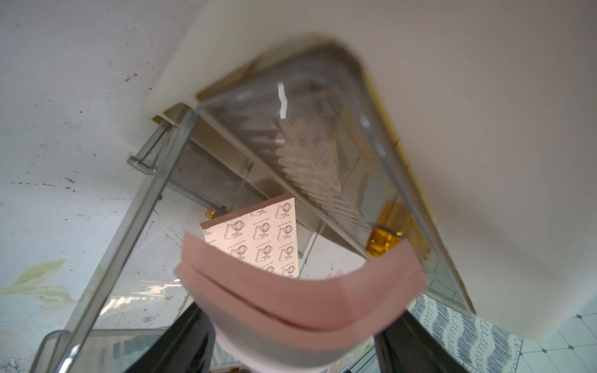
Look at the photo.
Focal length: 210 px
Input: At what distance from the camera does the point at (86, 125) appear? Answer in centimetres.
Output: 17.3 cm.
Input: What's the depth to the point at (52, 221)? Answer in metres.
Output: 0.169 m.
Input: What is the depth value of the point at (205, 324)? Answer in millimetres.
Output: 84 mm.
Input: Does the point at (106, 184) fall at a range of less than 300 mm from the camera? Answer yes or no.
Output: Yes.
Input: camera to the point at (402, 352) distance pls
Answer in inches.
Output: 2.9 in.
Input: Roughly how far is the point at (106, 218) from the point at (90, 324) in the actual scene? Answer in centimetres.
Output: 13.2 cm.
